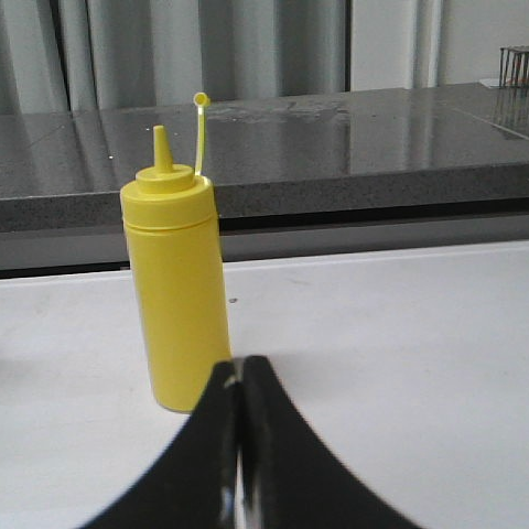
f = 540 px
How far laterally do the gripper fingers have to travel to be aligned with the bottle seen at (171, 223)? 47 millimeters left
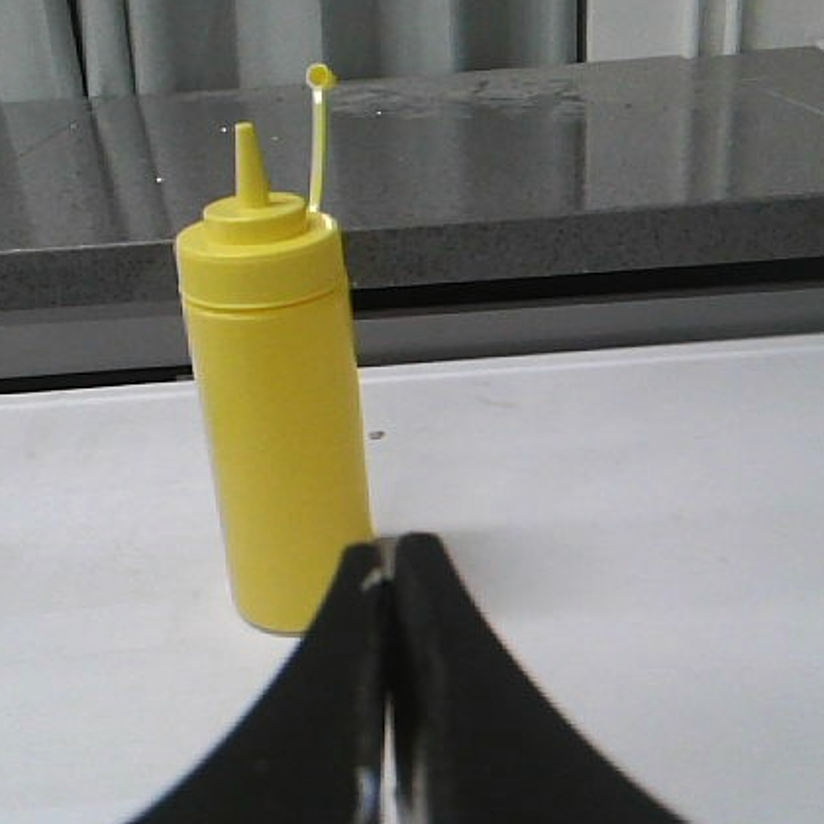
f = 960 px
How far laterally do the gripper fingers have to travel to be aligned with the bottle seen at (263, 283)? 48 millimeters left
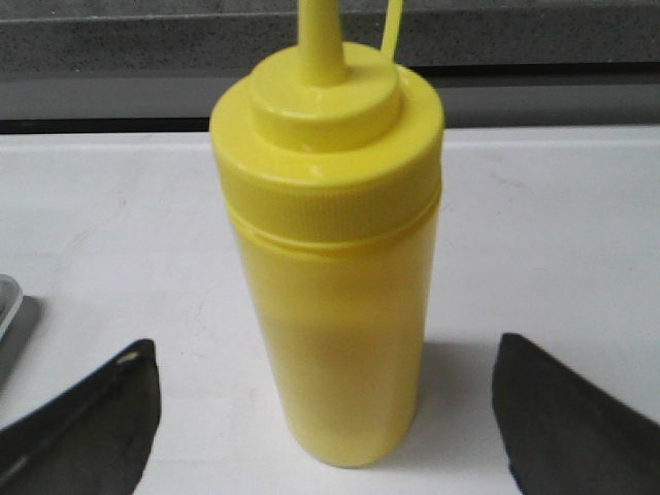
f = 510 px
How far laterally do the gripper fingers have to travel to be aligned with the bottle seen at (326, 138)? 3 millimeters left
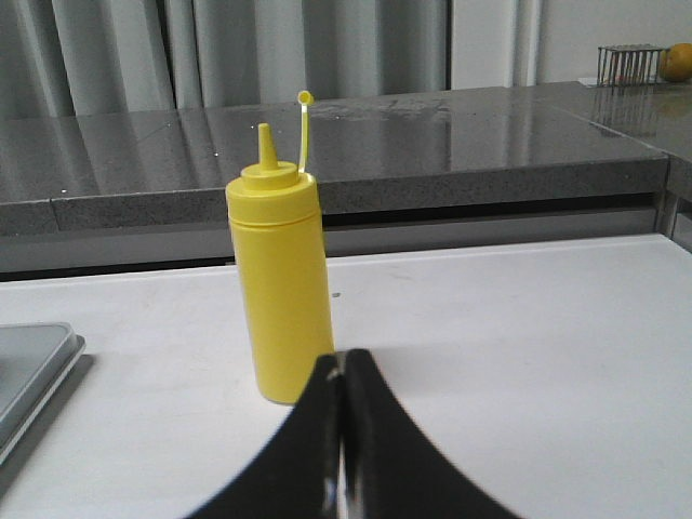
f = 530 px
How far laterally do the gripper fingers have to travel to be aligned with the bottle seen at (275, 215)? 47 millimeters left
